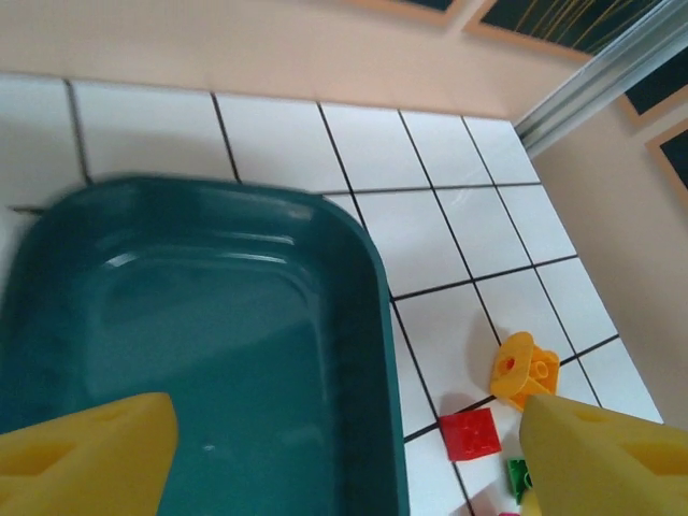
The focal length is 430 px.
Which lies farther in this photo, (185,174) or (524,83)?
(524,83)

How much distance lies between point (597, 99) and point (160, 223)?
52.3 centimetres

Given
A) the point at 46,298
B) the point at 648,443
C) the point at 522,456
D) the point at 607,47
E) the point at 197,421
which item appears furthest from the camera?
the point at 607,47

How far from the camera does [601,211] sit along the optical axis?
0.54 m

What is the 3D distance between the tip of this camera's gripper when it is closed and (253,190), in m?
0.18

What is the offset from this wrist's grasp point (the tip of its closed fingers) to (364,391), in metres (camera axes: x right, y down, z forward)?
(0.012, 0.042, 0.153)

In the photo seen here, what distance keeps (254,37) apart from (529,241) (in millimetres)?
346

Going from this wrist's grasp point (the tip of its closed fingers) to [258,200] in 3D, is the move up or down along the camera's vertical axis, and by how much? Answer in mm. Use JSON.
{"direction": "up", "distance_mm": 70}

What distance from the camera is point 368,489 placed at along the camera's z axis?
229 mm

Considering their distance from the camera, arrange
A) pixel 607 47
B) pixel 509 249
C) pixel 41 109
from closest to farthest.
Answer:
pixel 41 109 < pixel 509 249 < pixel 607 47

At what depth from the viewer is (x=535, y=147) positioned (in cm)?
58.5

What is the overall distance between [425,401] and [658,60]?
458 millimetres

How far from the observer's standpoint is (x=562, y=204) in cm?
57.5

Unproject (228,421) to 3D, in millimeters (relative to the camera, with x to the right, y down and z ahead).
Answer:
(-66, 93, 245)

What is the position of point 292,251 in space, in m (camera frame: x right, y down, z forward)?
(-0.034, -0.007, 0.300)

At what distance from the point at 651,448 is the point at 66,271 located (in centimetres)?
25.8

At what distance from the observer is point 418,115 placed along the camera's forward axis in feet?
1.53

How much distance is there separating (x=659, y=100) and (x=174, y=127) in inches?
20.26

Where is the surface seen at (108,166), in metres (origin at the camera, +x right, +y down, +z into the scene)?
(-0.154, -0.062, 0.277)

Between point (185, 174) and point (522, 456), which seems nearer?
point (185, 174)

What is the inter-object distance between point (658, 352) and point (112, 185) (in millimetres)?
583

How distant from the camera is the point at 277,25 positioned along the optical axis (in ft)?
0.99

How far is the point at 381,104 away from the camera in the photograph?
43.4cm

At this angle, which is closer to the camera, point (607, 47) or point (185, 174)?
point (185, 174)

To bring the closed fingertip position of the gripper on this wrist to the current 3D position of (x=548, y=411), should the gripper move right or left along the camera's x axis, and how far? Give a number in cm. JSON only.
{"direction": "right", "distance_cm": 3.9}

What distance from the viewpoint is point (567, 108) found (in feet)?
1.75

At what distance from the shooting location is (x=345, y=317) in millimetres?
281
